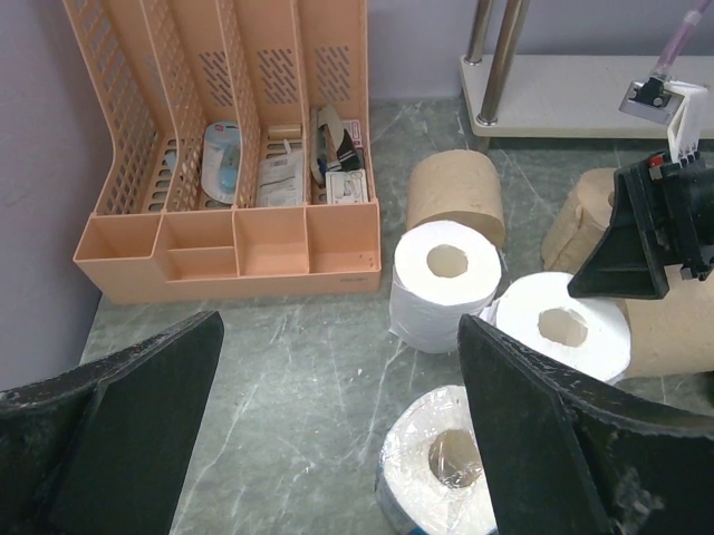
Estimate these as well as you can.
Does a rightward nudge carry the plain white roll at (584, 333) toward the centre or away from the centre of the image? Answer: Away from the centre
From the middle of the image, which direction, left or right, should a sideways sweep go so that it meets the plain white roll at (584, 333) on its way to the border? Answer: Right
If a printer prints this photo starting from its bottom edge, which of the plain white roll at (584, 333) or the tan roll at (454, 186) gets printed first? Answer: The plain white roll
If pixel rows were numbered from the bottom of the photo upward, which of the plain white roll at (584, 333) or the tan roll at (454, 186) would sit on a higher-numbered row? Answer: The tan roll
